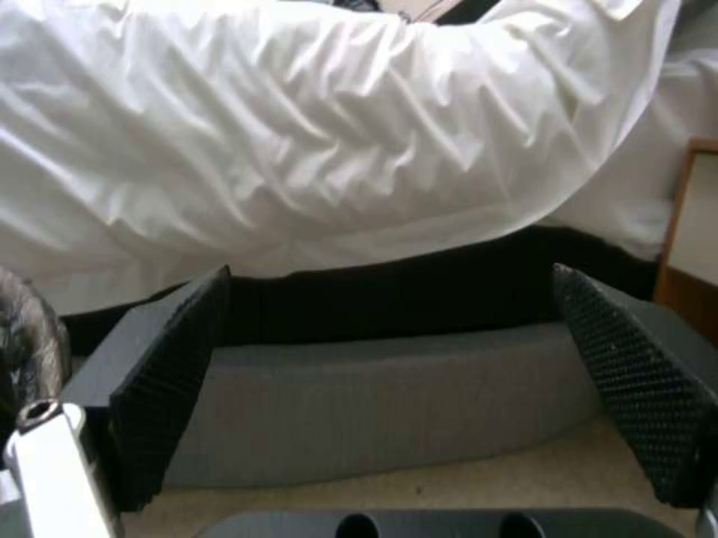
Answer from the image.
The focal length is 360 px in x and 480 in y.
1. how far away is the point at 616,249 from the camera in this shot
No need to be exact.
roughly 0.65 m
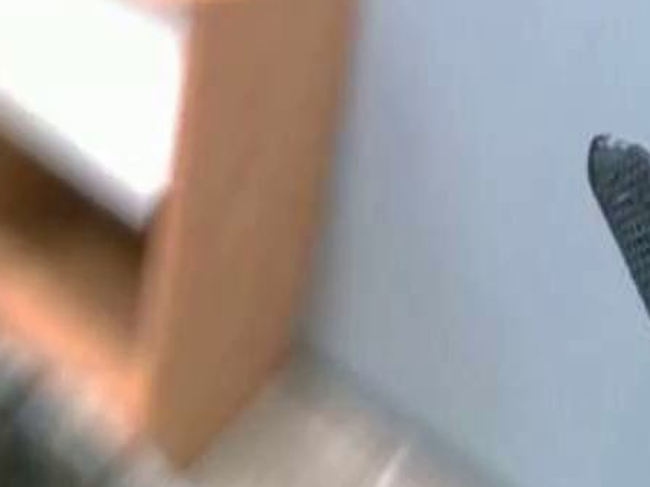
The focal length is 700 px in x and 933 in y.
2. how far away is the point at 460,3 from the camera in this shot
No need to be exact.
roughly 0.74 m
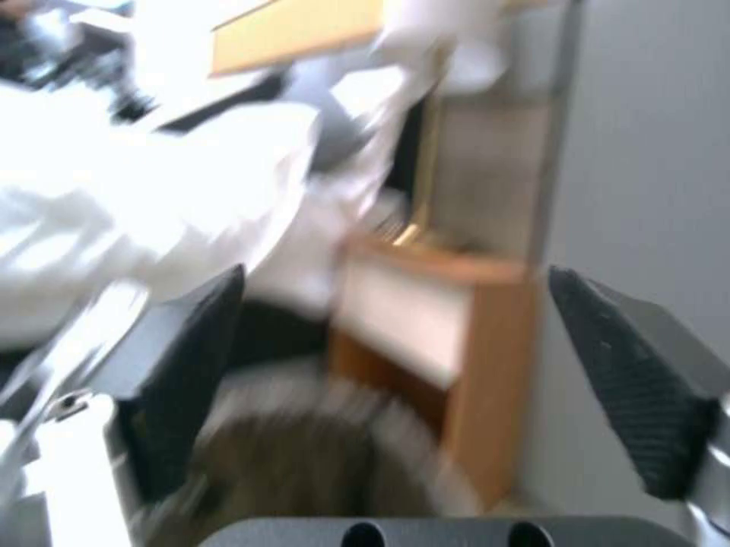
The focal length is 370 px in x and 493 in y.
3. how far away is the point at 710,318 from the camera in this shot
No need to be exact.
roughly 0.65 m
